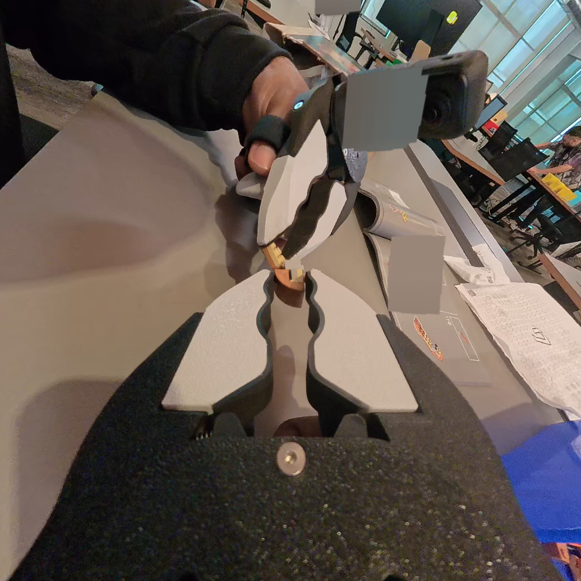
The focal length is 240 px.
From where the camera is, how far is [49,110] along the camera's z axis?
3.968 ft

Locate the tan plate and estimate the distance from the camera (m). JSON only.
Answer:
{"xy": [274, 254], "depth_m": 0.151}

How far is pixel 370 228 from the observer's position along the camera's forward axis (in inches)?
12.33

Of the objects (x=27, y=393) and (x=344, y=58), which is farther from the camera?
(x=344, y=58)

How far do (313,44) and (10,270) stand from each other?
1.829ft

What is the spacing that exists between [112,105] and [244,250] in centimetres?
20.0

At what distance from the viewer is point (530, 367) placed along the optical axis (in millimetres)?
300

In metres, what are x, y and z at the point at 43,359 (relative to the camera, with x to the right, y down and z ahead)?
(-0.123, 0.034, 0.121)

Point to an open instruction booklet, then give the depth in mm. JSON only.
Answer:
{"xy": [434, 330], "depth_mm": 276}

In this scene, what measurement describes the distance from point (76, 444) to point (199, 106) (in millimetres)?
284

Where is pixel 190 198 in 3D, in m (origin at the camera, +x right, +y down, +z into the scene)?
(-0.090, -0.083, 0.221)

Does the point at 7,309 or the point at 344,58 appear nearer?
the point at 7,309

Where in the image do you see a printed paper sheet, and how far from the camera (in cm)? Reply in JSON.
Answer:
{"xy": [528, 330], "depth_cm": 33.1}

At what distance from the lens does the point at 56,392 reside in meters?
0.12

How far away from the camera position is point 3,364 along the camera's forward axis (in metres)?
0.11

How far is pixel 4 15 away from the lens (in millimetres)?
205

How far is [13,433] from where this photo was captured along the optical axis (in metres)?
0.10

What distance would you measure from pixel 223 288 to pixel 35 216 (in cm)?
12.4

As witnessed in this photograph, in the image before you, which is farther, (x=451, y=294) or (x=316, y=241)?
(x=451, y=294)

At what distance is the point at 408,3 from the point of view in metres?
3.69
